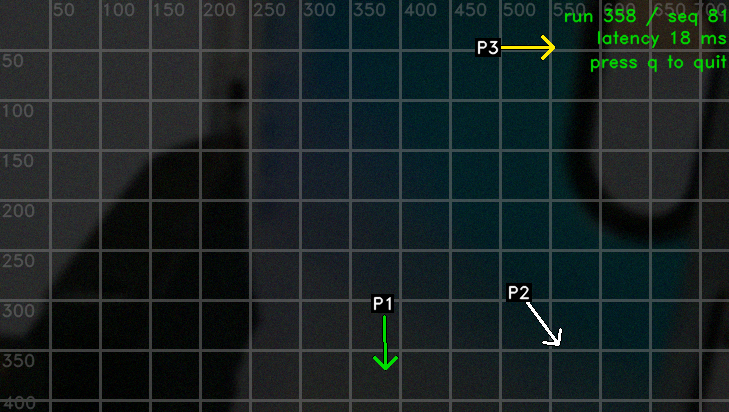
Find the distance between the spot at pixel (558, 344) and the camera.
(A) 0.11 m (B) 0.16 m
(A)
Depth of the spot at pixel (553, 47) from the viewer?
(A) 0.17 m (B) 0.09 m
(B)
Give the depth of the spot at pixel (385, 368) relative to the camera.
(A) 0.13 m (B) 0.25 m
(A)
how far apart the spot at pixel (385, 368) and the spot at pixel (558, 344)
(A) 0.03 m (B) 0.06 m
(A)
